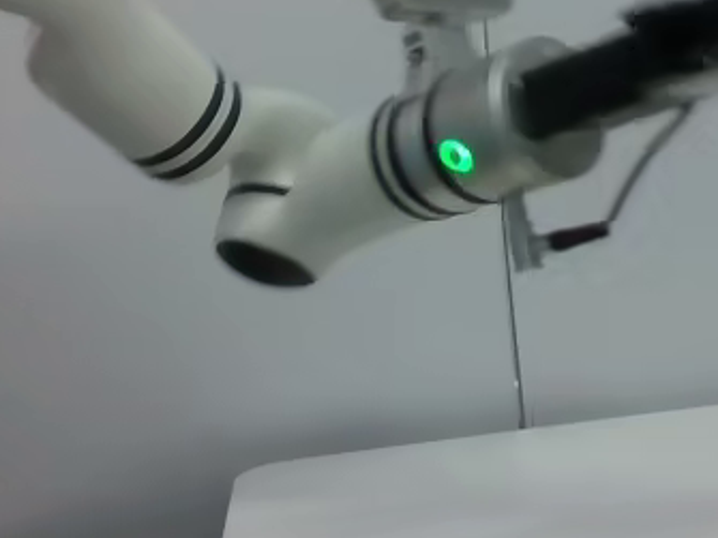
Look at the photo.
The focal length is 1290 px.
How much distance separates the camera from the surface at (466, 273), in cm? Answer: It's roughly 85.6 centimetres from the lens.
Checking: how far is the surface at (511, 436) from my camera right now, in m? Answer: Looks like 0.842 metres.
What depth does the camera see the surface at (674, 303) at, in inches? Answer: Maybe 34.0 inches.
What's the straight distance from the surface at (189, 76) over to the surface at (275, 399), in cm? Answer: Approximately 34.4 centimetres.
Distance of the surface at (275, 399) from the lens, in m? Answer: Depth: 0.861 metres.
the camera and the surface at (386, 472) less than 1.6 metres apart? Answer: Yes
